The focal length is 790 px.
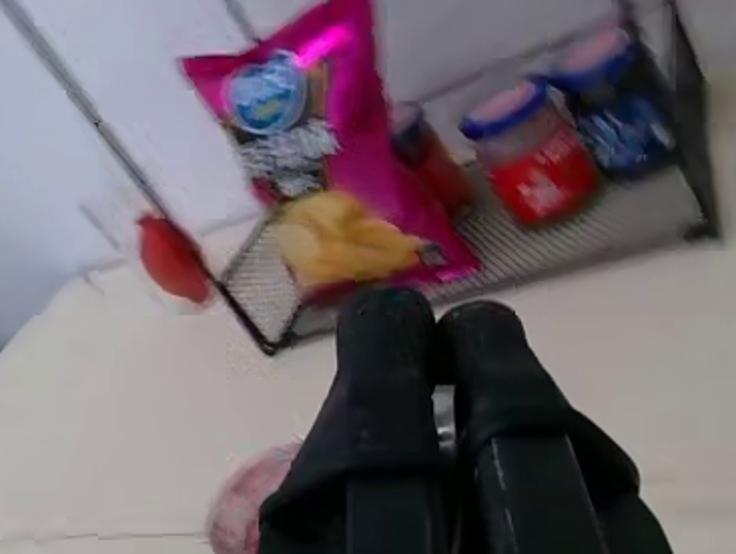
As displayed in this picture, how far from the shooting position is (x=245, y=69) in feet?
1.580

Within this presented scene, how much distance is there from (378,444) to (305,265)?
0.450 metres

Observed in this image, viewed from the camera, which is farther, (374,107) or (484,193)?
(484,193)

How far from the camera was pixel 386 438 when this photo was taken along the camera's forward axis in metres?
0.069

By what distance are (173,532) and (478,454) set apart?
0.410 metres

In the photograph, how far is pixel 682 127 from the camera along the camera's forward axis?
0.466 metres

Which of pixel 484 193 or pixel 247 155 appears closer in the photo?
pixel 247 155

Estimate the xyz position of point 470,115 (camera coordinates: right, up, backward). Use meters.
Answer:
(0.062, 0.098, -0.483)

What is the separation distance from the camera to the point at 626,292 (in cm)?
40.7

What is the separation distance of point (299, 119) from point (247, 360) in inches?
7.43

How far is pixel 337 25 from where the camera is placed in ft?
1.489

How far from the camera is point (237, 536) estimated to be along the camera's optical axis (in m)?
0.281

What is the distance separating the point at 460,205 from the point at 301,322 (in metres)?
0.139

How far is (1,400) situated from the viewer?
2.533 feet

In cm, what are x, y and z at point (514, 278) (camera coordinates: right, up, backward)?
(8.5, -0.1, -46.4)

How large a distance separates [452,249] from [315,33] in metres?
0.152

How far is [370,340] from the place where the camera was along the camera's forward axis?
3.51 inches

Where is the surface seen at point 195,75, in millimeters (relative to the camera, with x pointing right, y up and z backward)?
(-110, 129, -501)

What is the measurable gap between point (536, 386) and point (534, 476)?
1.4cm

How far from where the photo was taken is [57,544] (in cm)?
49.7
